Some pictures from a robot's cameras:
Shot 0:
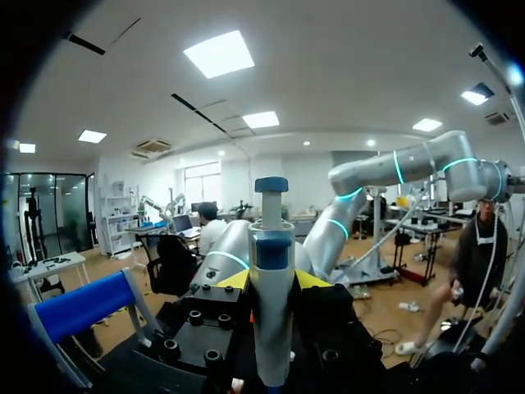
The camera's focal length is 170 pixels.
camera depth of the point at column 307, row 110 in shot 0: 2.69 meters
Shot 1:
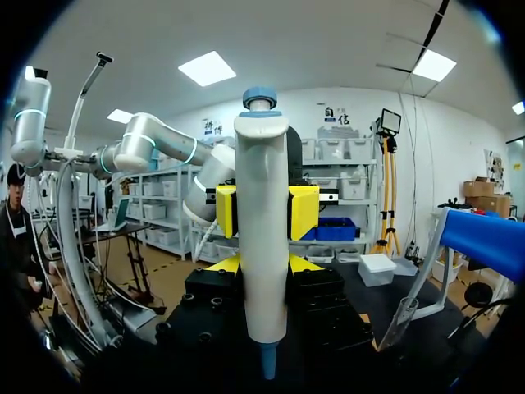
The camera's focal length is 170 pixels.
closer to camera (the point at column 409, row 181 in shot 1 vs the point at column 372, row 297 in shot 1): the point at column 372, row 297 in shot 1
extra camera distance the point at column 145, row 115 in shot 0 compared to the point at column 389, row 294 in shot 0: 0.47 meters
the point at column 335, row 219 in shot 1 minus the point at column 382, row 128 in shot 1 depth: 0.80 meters
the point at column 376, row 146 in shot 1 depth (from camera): 1.56 meters
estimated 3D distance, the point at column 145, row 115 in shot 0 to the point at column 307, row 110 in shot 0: 2.73 meters
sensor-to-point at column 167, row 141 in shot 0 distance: 3.30 meters
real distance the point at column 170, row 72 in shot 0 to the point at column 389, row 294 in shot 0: 3.52 meters
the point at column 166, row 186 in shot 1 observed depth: 2.36 meters
